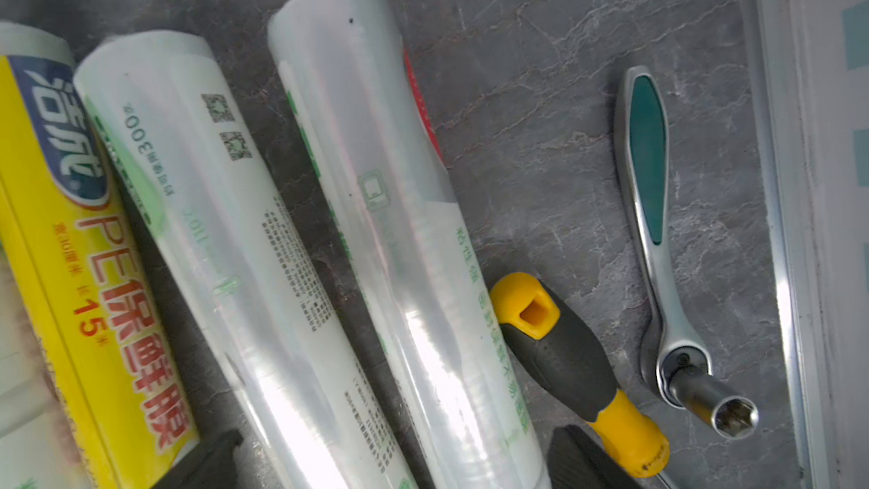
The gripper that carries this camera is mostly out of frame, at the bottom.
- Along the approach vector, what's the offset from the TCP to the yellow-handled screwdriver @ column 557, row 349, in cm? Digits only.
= 5.9
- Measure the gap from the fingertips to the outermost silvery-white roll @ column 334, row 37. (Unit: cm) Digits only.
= 12.5
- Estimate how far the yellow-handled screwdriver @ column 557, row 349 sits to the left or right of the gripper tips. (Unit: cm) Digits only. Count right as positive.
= +6.9
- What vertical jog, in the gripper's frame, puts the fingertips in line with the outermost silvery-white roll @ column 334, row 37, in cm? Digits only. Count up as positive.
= +9.2
